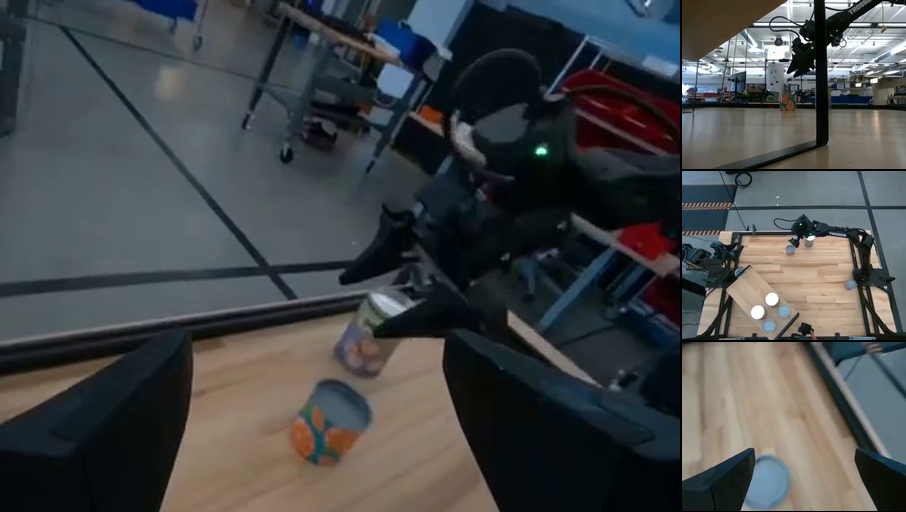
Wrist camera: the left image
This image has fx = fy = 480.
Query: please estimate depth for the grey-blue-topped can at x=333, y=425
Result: 443mm.
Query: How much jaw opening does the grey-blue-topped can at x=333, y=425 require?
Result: 58mm.
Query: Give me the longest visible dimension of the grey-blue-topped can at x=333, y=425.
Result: 84mm.
